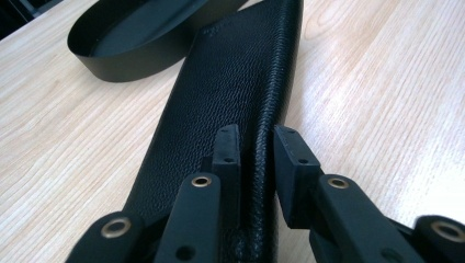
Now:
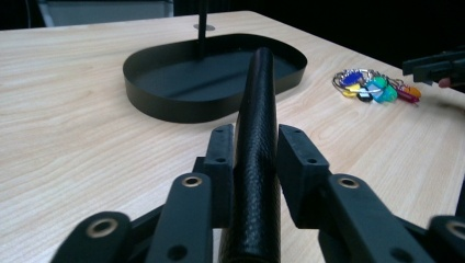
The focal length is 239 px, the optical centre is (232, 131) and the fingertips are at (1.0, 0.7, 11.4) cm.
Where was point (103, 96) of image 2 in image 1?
[69, 81]
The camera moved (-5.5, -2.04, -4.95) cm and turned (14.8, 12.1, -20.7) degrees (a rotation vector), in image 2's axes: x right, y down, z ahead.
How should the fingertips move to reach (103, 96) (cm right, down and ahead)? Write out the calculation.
Match in image 1: (69, 81)
Lens distortion: small
With the camera's turn undone = (69, 81) rotated by (-14.8, -12.1, 20.7) degrees = (18, 69)
Disparity in x = 18 - 103 = -85 px
Pixels from centre = 18 - 232 = -214 px
Depth = (focal length * move right - pixels from centre * move ahead) / disparity = (239 * (-5.5) - (-214) * (-4.95)) / (-85) = (-1314.5 - 1059.3) / (-85) = -2373.8 / (-85) = 27.9 cm
Right of the camera = (x - centre x) * depth / focal length = (103 - 232) * 27.9 / 239 = -15.1 cm
Down from the camera = (y - centre y) * depth / focal length = (96 - 131) * 27.9 / 239 = -4.1 cm
From the fingertips = (right, down, depth) - fingertips = (-15.1, -4.1, 27.9) - (1.0, 0.7, 11.4) = (-16.1, -4.8, 16.5) cm
Between the fingers? no
